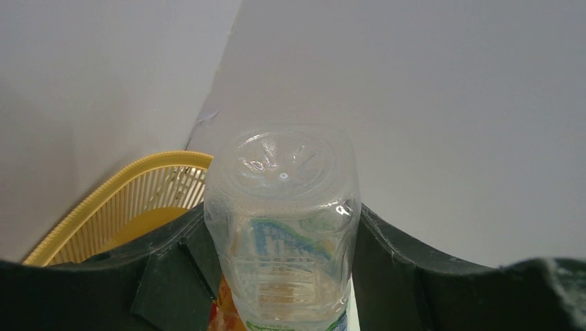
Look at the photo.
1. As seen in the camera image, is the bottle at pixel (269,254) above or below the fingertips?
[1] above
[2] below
2
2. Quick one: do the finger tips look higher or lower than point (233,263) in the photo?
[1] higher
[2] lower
1
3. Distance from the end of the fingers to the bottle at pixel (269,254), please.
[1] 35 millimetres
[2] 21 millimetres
1
